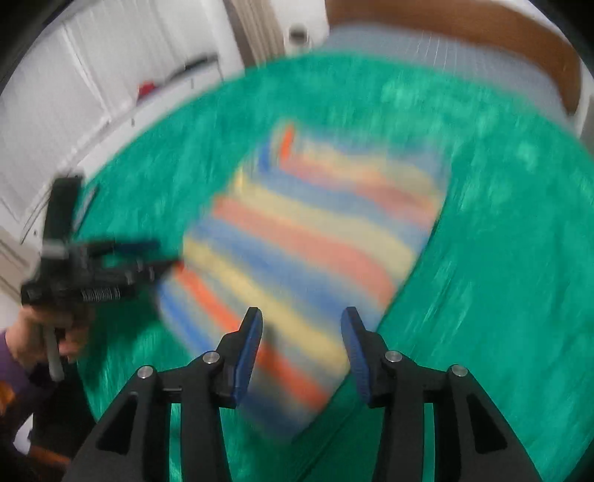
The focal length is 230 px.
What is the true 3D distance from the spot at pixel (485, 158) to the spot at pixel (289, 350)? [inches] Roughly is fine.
Roughly 12 in.
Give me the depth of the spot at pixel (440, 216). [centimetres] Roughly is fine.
Roughly 16 cm.
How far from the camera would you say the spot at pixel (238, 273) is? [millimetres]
Roughly 163 mm.
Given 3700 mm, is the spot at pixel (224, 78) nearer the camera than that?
Yes.
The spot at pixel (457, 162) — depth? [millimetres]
Roughly 196 mm.
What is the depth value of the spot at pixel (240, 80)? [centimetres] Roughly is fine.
Roughly 57 cm.
